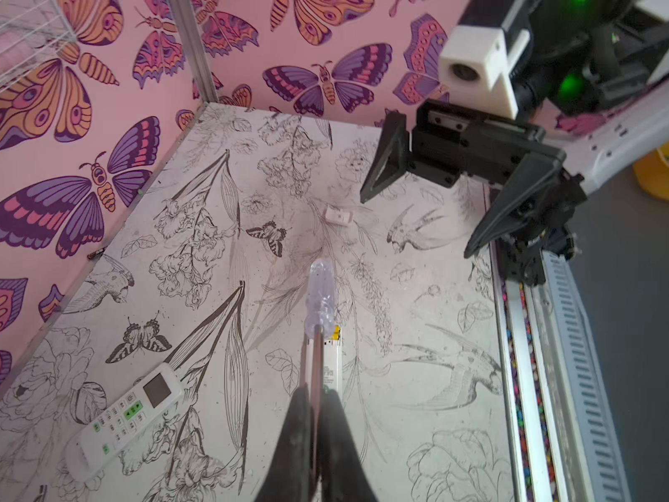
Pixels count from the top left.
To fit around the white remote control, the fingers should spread 5.5 cm.
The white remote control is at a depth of 36.5 cm.
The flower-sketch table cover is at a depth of 48.8 cm.
